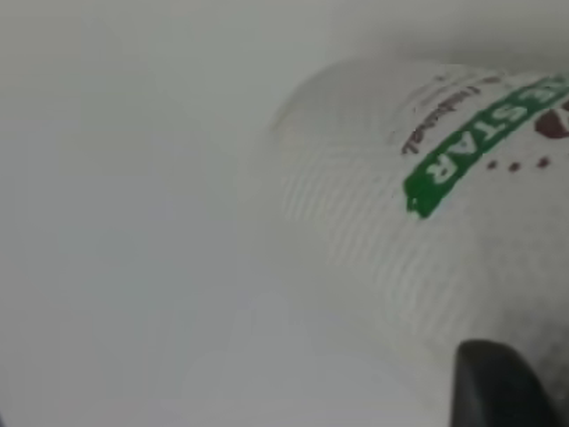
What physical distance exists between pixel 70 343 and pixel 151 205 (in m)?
0.123

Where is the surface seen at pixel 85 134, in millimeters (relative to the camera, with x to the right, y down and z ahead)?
(-89, -35, 379)

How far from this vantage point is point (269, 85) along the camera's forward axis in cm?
29.0

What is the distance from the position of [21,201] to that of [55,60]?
0.092m

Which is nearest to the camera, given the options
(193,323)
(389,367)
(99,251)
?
(389,367)

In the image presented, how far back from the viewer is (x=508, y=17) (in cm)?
22.4

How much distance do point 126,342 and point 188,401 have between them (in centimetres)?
4.7

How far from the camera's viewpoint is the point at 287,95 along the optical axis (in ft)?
0.933

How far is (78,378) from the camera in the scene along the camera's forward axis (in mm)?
446

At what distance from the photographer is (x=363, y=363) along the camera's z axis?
29.4cm

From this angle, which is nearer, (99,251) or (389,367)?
(389,367)

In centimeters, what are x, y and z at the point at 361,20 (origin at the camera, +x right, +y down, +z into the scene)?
(2.3, -5.8, 25.6)

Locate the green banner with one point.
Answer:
(438, 176)

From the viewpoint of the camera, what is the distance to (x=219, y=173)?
0.321 metres

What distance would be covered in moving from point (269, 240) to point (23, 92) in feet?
0.559

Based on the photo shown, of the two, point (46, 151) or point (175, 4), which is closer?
point (175, 4)

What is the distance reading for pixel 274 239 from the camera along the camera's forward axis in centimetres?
30.9

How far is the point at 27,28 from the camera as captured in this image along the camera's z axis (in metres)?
0.391
